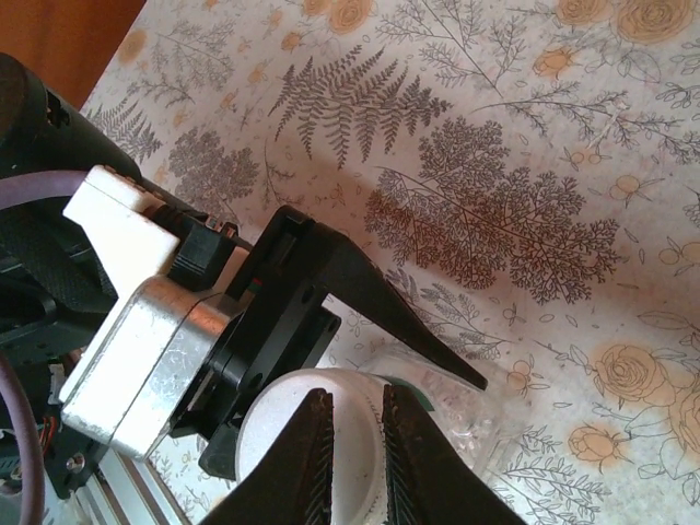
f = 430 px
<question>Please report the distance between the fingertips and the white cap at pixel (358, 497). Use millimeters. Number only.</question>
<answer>21</answer>
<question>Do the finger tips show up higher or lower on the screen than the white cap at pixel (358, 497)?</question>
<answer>higher</answer>
